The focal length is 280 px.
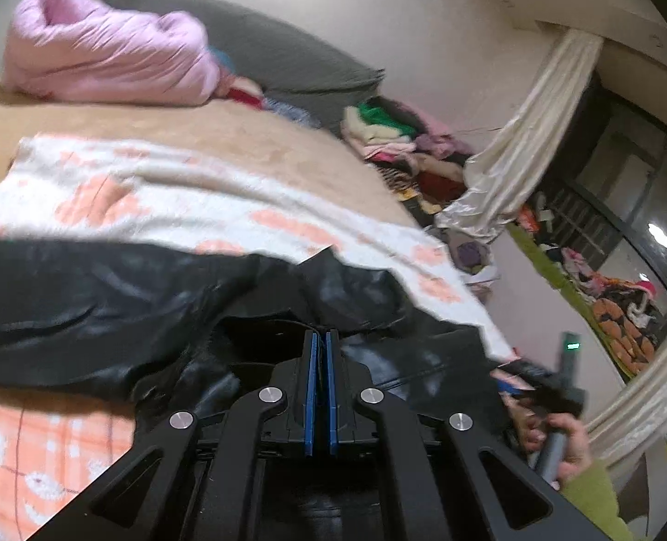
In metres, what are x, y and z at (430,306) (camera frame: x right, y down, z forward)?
(0.184, 0.069, 0.518)

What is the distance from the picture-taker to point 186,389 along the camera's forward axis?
0.534ft

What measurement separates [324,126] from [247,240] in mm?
1646

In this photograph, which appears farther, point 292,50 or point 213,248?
point 292,50

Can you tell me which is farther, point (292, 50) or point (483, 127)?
point (483, 127)

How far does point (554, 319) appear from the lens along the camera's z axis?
4.243ft

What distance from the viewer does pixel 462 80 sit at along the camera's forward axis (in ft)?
6.262

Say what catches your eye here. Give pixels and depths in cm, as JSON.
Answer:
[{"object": "grey headboard cushion", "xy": [274, 66], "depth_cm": 142.5}, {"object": "black leather jacket", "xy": [89, 301], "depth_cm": 16.3}, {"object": "orange-and-white blanket", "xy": [145, 195], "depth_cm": 32.1}, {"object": "cream curtain", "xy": [519, 149], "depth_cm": 146.4}]

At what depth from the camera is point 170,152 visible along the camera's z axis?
1.361 ft

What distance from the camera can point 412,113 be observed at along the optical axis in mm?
1565

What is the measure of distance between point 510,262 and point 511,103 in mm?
1330

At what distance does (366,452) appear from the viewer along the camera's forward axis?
65 mm

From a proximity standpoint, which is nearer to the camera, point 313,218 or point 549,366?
point 313,218

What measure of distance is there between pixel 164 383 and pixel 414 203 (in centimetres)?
168.4

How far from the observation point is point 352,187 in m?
0.900

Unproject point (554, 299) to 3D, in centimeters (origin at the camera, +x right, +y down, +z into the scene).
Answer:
(133.7, 16.7, 132.5)

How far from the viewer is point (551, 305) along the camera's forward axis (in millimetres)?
1337

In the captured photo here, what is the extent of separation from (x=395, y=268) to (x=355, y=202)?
30.0cm
